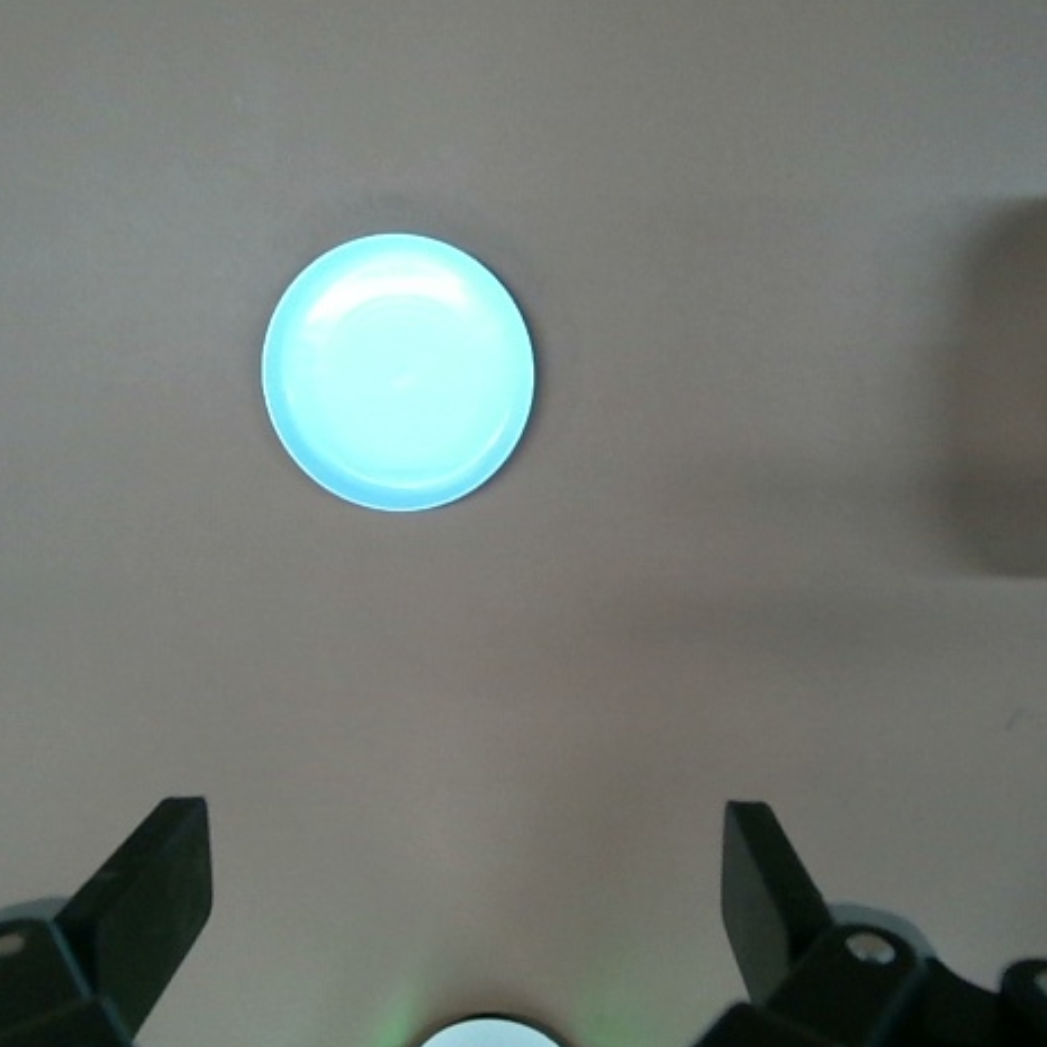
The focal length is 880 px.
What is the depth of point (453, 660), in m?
0.648
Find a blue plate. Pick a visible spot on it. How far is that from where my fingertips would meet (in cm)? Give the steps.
Where the fingertips would meet: at (465, 850), depth ≈ 16.4 cm
Blue plate: at (397, 370), depth ≈ 60.5 cm
Forward = object depth - fingertip depth = 60.5 - 16.4 = 44.1 cm
Right of the fingertips ≈ -7.5 cm
Down from the fingertips ≈ -16.6 cm
Total distance = √(forward² + right² + down²) = √(44.1² + (-7.5)² + (-16.6)²) = 47.7 cm
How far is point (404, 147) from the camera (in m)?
0.582
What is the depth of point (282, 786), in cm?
67.4
